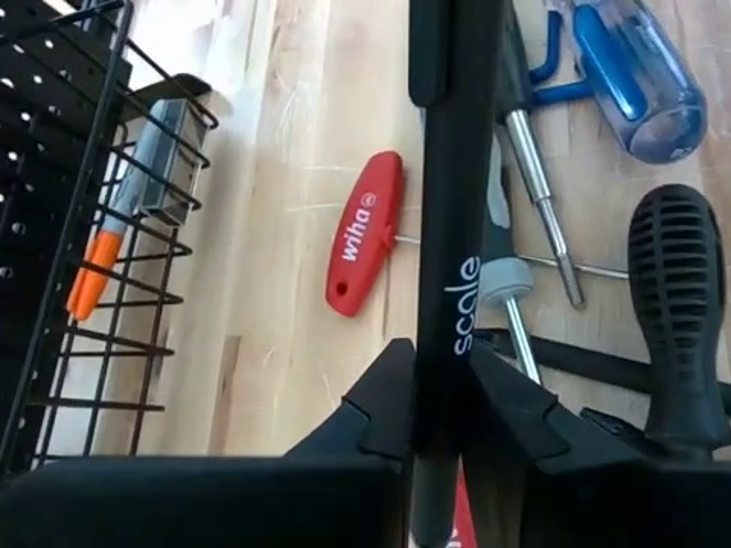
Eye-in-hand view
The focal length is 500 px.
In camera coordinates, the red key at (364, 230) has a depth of 21.9 cm.
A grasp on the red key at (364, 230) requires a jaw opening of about 2.7 cm.
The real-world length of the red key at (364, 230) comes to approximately 7.9 cm.
